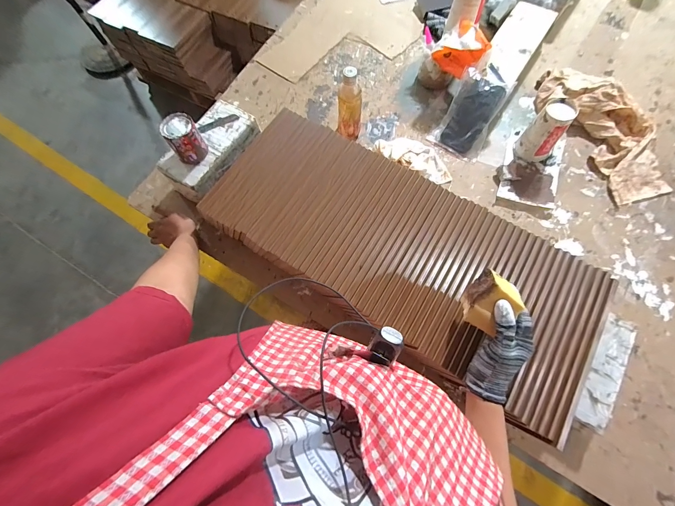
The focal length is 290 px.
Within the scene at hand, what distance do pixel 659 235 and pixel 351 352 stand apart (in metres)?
0.80

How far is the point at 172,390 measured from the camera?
206mm

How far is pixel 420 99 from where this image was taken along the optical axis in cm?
80.8

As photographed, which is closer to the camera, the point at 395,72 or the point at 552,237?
the point at 552,237

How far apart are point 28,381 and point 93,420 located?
51 mm

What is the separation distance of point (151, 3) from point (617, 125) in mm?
2481

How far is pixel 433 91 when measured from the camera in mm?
837

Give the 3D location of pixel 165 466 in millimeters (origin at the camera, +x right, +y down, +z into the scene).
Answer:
(-93, 116, 159)

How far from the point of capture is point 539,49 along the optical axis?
0.86 metres

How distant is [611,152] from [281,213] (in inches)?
31.31

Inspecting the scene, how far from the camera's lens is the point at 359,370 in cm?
22.8

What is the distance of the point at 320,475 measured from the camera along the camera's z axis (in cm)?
18.8

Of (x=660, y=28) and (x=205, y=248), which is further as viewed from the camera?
(x=660, y=28)

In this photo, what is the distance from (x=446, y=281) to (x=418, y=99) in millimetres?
563

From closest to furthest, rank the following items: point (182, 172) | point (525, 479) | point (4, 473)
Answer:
point (4, 473) → point (182, 172) → point (525, 479)

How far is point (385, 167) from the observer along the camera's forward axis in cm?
60.1

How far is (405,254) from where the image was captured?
53.3 cm

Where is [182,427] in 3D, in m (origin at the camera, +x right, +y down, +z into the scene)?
(-0.095, 0.107, 0.178)

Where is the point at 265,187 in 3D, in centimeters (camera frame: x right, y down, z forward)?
(-14.7, -13.3, 59.2)

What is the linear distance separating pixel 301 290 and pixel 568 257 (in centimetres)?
50.6

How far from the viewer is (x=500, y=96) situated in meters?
0.68

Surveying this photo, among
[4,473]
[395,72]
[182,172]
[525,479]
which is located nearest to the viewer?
[4,473]

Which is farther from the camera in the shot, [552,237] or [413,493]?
[552,237]
